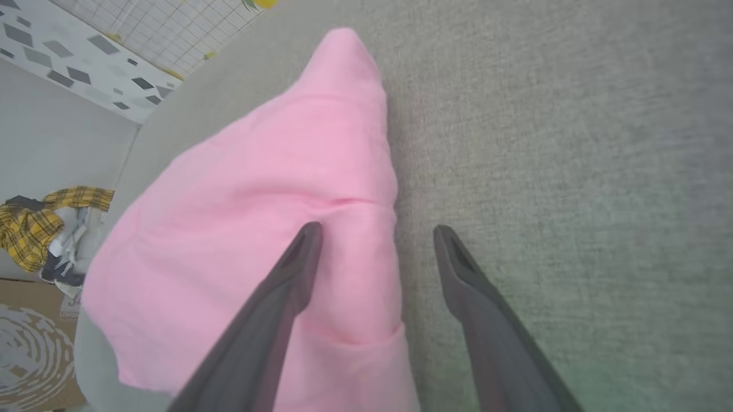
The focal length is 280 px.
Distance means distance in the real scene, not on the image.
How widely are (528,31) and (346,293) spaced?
128 mm

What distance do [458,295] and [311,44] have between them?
20.9 centimetres

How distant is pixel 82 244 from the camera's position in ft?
3.635

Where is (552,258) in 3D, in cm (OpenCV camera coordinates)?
(6.0, 1.7, 9.0)

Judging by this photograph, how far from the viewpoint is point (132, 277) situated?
0.458ft

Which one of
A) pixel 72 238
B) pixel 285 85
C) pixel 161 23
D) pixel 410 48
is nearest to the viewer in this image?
pixel 410 48

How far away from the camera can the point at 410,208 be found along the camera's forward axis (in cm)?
12.4

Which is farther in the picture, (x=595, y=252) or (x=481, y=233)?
(x=481, y=233)

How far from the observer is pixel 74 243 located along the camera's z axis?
42.30 inches

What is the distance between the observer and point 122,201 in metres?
0.412

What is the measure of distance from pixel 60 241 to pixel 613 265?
1568 millimetres

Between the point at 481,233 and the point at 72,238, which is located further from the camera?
the point at 72,238

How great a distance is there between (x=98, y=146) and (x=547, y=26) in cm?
220.3

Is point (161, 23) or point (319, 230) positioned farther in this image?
point (161, 23)

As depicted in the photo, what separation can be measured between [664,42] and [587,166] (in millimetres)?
48

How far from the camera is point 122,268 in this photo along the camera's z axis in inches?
5.60

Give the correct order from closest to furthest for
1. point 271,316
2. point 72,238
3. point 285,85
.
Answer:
point 271,316 < point 285,85 < point 72,238

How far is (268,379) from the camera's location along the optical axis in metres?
0.063

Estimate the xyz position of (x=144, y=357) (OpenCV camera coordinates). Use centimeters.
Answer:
(-10.9, 7.5, 13.4)

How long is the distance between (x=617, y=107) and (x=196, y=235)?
176 millimetres

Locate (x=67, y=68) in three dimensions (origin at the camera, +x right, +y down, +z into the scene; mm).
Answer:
(-1183, -539, 1048)

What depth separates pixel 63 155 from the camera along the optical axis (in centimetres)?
143.7

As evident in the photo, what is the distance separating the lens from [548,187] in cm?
9.6
